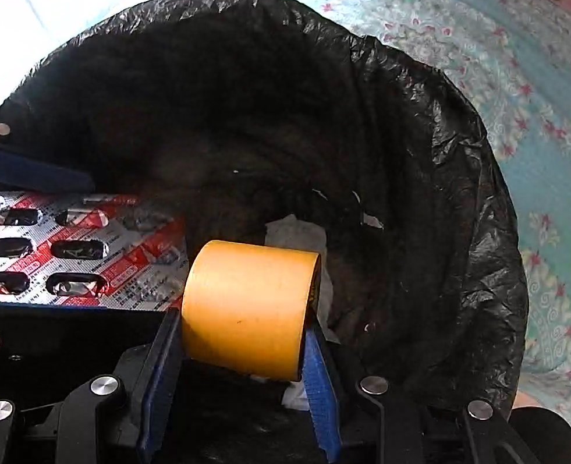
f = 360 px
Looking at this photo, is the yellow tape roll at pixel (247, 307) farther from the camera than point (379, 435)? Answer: Yes
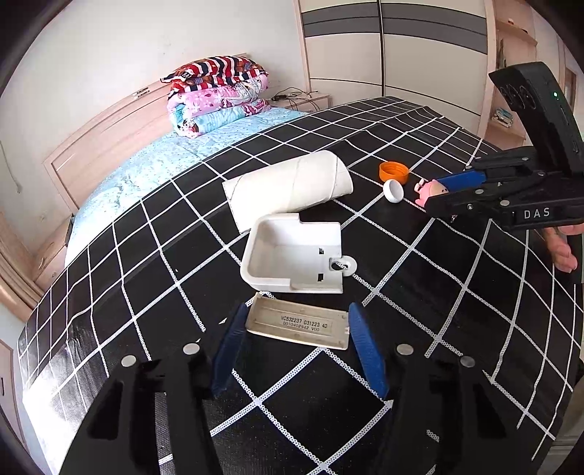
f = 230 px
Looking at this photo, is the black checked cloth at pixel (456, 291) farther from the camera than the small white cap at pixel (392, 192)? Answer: No
